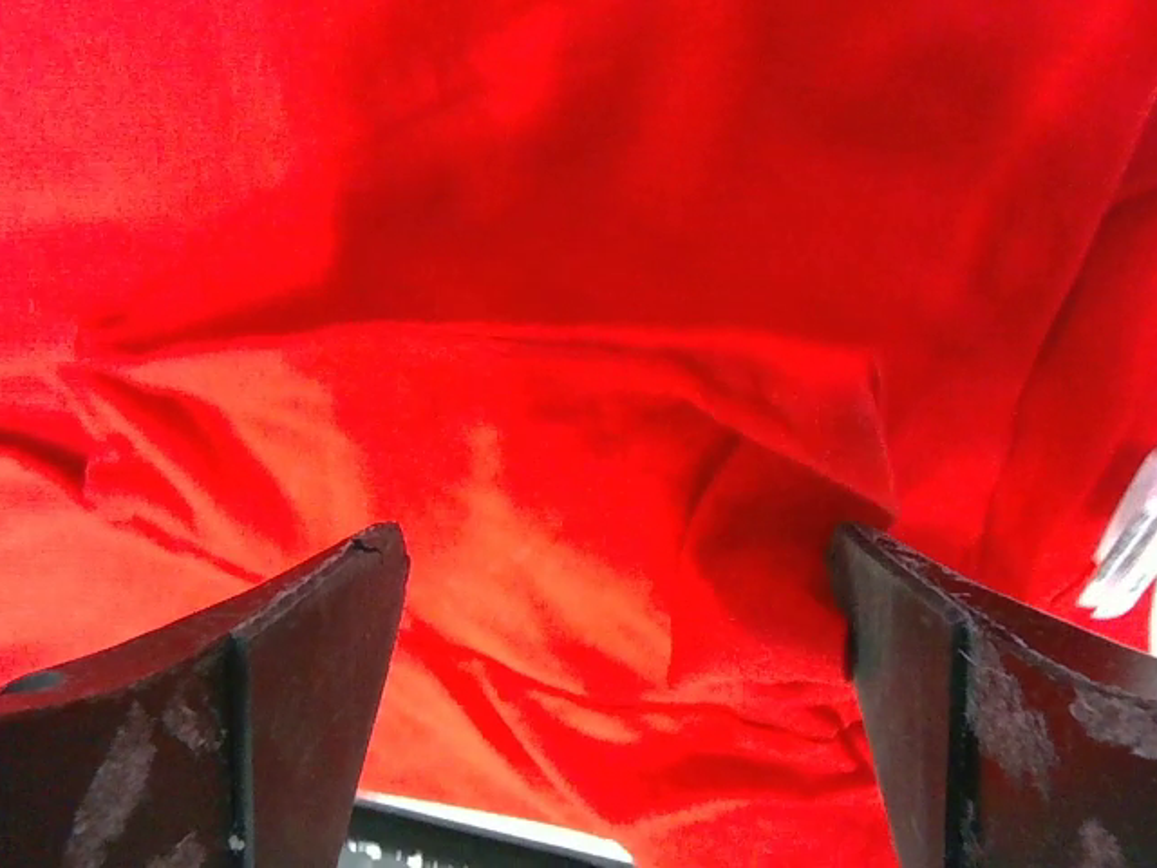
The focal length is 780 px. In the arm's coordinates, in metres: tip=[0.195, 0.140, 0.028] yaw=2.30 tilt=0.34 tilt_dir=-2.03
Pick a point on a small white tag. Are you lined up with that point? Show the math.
Small white tag: pixel (1134, 534)
Spot straight below the gripper: (622, 510)
Offset right in the image ≈ 0.099 m
Offset up in the image ≈ -0.001 m
Image right, in the arm's axes = (cos(yaw), sin(yaw)) = (cos(2.30), sin(2.30)) = (-0.666, 0.746)
Image up, in the arm's axes = (-sin(yaw), cos(yaw)) = (-0.746, -0.666)
Move = offset right × image right + offset up × image up = 0.099 × (-0.666, 0.746) + (-0.001) × (-0.746, -0.666) = (-0.065, 0.075) m
New position = tip + move = (0.195, 0.140) + (-0.065, 0.075) = (0.130, 0.215) m
Length of the move = √((-0.065)² + 0.075²) = 0.099 m
Lined up (within 0.02 m)? 0.099 ≥ 0.02, so no
